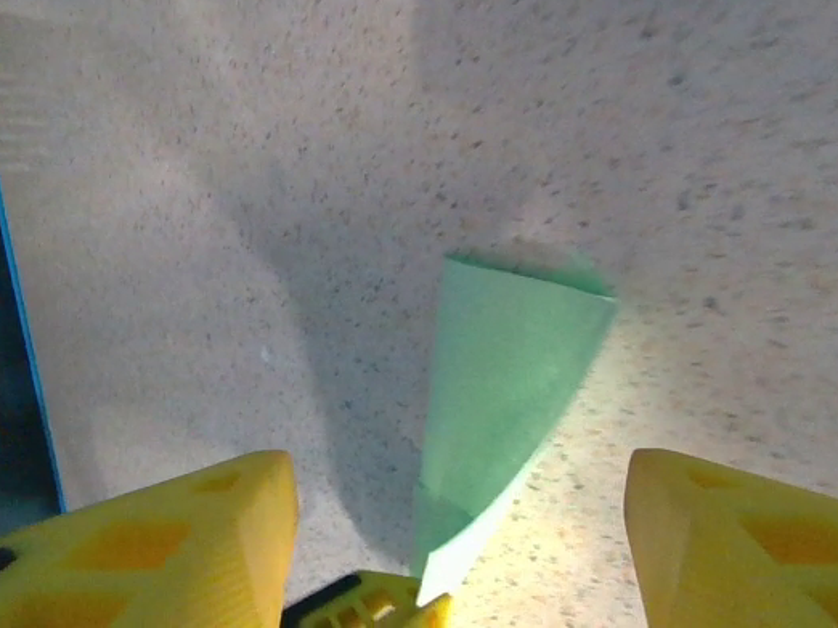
Input: Is the pale green paper @ x=520, y=330 sitting left or right of the fingertips?
1. left 2. right
Output: 2
Input: Forward distance along the tool axis, fingertips to the pale green paper @ x=520, y=330?
1. 92 millimeters 2. 183 millimeters 3. 130 millimeters
Output: 3
